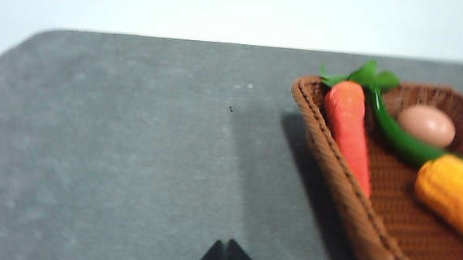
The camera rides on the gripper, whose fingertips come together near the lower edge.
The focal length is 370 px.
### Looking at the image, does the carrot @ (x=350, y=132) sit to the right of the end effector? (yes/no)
Yes.

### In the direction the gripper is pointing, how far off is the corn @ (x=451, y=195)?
Around 15.8 cm to go.

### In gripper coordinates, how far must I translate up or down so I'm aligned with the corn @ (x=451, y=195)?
You'd move 5.7 cm down.

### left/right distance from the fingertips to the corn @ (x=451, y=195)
17.4 cm to the right, roughly.

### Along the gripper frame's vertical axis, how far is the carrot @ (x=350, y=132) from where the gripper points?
Go 2.6 cm down.

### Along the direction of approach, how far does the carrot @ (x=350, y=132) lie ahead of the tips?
It's 23.2 cm.

